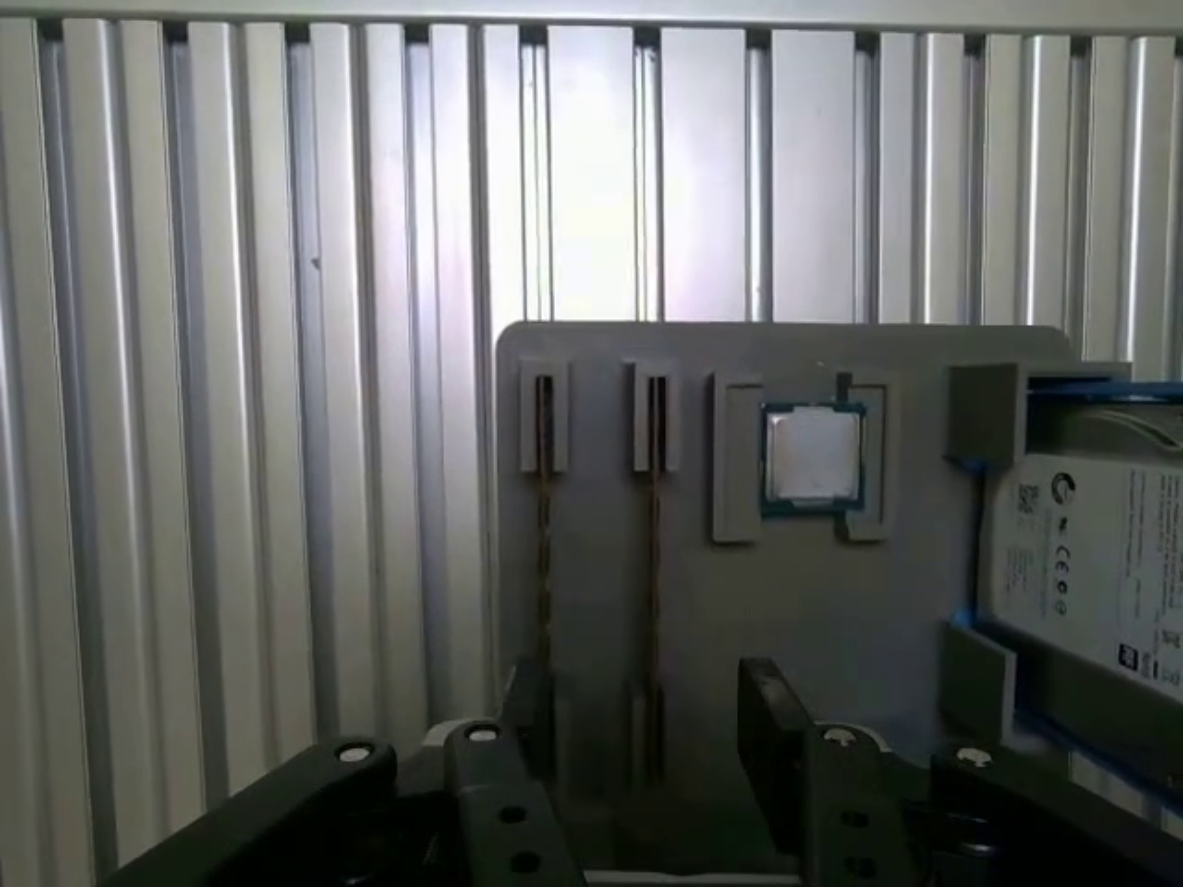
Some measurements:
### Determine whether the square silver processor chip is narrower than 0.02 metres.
No

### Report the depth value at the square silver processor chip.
Roughly 0.245 metres

